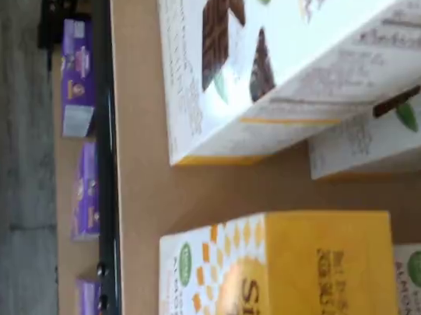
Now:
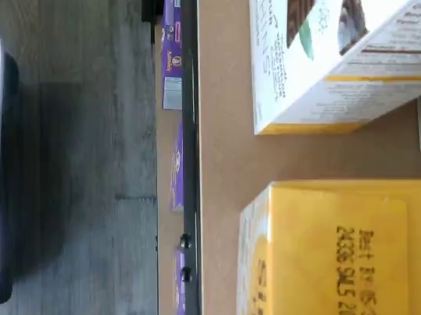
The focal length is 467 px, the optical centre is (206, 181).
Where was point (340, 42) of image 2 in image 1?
[252, 92]
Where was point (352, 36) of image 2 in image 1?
[263, 88]
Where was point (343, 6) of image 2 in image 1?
[254, 63]
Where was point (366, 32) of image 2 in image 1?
[275, 86]
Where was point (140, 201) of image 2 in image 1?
[37, 231]
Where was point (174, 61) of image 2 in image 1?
[75, 89]
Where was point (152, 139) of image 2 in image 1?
[50, 167]
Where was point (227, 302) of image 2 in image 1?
out of view
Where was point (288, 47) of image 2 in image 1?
[203, 90]
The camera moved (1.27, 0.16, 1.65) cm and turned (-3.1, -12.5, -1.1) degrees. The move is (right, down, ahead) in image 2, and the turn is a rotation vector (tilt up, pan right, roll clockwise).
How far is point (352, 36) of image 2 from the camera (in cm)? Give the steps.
In image 1: (263, 88)
Lens distortion: small
With the camera's turn undone = (263, 88) rotated by (3.1, 12.5, 1.1) degrees = (375, 58)
Parallax in x = 375 - 352 = 23 px
Pixels from centre = 375 - 206 = 169 px
Depth = (focal length · move right - pixels from centre · move ahead) / parallax = (467 · 1.27 - 169 · 1.65) / 23 = (593.09 - 278.85) / 23 = 314.24 / 23 = 13.7 cm
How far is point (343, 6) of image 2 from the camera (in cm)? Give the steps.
In image 1: (254, 63)
Lens distortion: small
With the camera's turn undone = (254, 63) rotated by (3.1, 12.5, 1.1) degrees = (365, 31)
Parallax in y = 31 - 6 = 25 px
Pixels from centre = 31 - 181 = -150 px
Depth = (focal length · move down - pixels from centre · move ahead) / parallax = (467 · 0.16 - (-150) · 1.65) / 25 = (74.72 - (-247.5)) / 25 = 322.22 / 25 = 12.9 cm
